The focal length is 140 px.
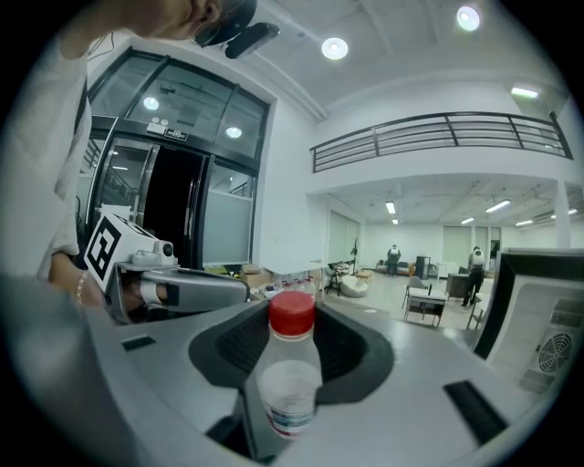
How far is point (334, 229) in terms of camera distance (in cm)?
460.4

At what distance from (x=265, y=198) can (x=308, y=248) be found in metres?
1.67

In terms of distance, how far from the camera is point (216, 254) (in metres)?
2.12

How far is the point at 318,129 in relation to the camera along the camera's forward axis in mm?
3284

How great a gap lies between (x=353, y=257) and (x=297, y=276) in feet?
14.20

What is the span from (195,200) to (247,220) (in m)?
0.98

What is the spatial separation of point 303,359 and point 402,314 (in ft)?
8.46

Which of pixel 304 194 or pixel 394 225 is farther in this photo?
pixel 394 225

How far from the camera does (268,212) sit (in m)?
2.46

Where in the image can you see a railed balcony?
(438,138)

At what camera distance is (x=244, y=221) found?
2.46 meters

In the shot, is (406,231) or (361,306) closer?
(361,306)

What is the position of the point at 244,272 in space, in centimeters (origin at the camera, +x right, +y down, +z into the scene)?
(-75.2, 56.5, 192.9)

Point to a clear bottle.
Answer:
[290,384]

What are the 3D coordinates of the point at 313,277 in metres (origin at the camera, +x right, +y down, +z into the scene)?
(0.388, 0.895, 2.733)

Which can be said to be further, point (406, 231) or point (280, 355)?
point (406, 231)

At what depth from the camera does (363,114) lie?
2407mm

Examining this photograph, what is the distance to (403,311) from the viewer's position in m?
2.38

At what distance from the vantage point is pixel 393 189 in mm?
2843
